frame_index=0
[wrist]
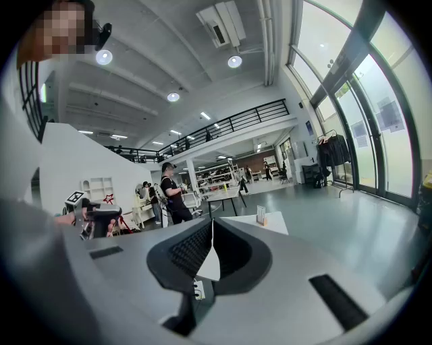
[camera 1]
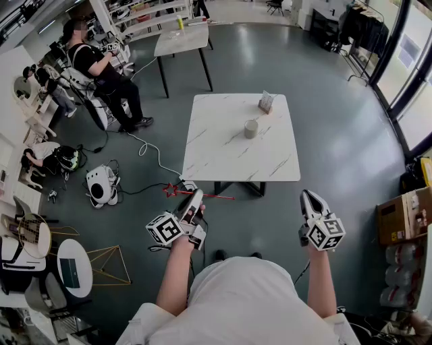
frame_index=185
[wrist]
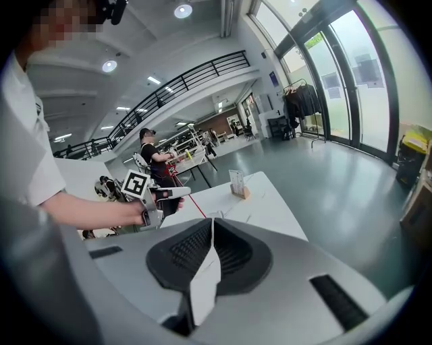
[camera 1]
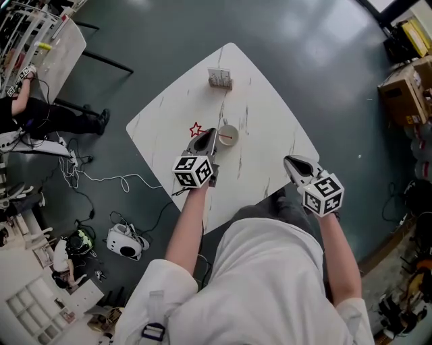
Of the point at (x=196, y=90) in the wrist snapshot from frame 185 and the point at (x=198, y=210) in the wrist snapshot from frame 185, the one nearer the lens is the point at (x=198, y=210) in the wrist snapshot from frame 185.
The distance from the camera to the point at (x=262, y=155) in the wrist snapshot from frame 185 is 2.78 meters.
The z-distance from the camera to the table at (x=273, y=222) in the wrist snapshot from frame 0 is 0.71 meters.
